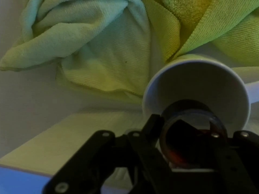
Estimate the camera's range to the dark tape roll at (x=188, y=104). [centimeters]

Maybe 15.2 centimeters.

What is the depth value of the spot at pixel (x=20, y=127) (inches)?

It's 15.2 inches away.

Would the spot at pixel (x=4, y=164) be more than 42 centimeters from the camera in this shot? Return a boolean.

false

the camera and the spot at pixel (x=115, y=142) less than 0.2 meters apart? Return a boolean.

true

